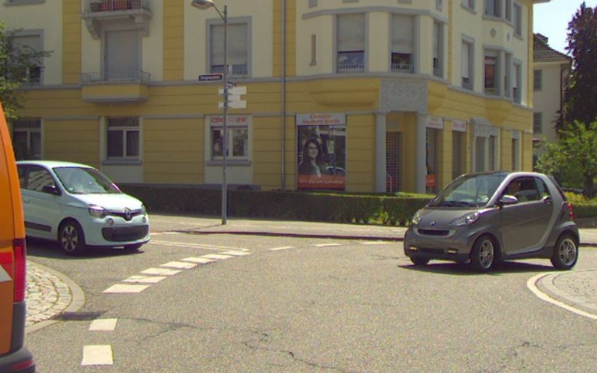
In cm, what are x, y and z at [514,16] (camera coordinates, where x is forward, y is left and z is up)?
(4083, -1152, 883)

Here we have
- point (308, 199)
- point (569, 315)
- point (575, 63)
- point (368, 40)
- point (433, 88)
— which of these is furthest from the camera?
point (575, 63)

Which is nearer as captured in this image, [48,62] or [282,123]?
[282,123]

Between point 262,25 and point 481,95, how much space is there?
40.6 feet

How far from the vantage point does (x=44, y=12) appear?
29.9 metres

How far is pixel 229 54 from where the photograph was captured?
28409 millimetres

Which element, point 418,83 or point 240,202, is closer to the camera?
point 240,202

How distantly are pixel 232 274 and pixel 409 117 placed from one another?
18.5 metres

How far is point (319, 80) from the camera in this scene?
26.9 metres

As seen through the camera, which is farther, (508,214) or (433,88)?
(433,88)

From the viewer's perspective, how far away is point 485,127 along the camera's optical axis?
3650 cm

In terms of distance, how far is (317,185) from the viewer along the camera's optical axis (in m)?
25.6

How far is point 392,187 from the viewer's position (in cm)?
2484

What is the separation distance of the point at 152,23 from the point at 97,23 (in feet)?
8.16

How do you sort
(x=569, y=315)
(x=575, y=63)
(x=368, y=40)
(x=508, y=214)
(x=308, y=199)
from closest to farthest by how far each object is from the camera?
1. (x=569, y=315)
2. (x=508, y=214)
3. (x=308, y=199)
4. (x=368, y=40)
5. (x=575, y=63)

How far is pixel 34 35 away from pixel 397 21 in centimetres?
1517

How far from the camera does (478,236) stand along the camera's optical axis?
11.6 m

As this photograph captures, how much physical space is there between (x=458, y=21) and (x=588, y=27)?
23.1 meters

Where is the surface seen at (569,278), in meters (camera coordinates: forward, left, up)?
(10.10, -3.52, -1.16)

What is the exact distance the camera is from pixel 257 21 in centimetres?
2794

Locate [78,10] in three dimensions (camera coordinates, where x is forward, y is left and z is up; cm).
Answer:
(2851, 881, 681)

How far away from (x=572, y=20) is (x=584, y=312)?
49719 mm

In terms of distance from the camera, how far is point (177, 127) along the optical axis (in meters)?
28.7
